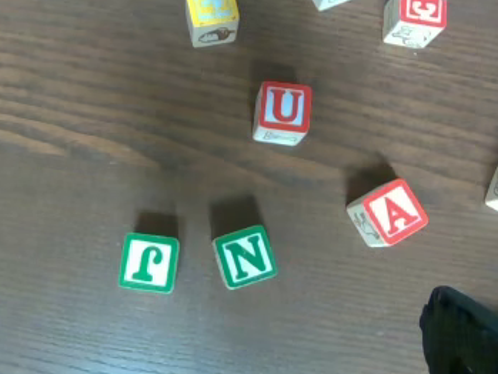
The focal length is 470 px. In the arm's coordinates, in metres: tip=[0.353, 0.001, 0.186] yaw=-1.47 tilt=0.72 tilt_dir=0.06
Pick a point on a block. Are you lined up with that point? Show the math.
Block: pixel (387, 210)
Where the gripper would land if it went straight down: (189, 289)
Gap right in the image ~ 0.112 m
Gap up in the image ~ 0.046 m
Image right, in the arm's axes = (cos(yaw), sin(yaw)) = (cos(-1.47), sin(-1.47)) = (0.101, -0.995)
Image up, in the arm's axes = (-sin(yaw), cos(yaw)) = (0.995, 0.101)
Move = gap right * image right + gap up * image up = 0.112 * (0.101, -0.995) + 0.046 * (0.995, 0.101) = (0.057, -0.107) m
Goal = tip + move = (0.353, 0.001) + (0.057, -0.107) = (0.410, -0.106) m
Distance to move = sqrt(0.057**2 + (-0.107)**2) = 0.121 m
Lined up (within 0.02 m)? 0.121 >= 0.02, so no
